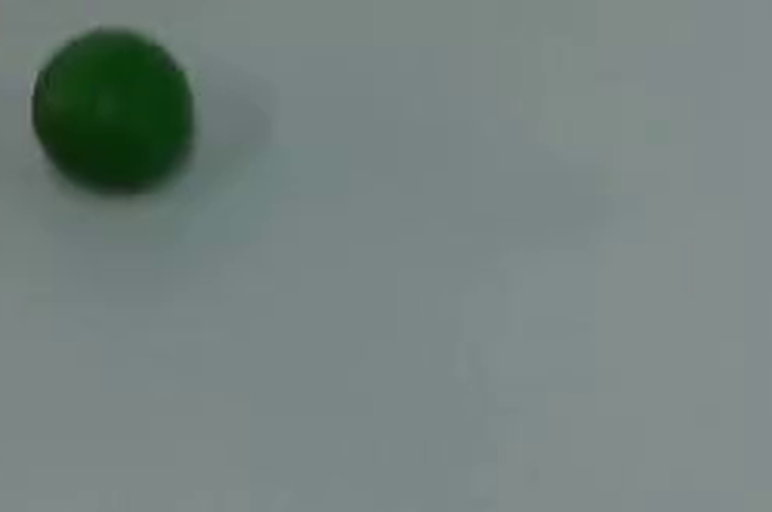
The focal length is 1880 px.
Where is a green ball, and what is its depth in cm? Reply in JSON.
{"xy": [112, 97], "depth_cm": 50.6}
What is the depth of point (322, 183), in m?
0.531
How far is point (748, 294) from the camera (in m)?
0.501
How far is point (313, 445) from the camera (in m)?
0.478
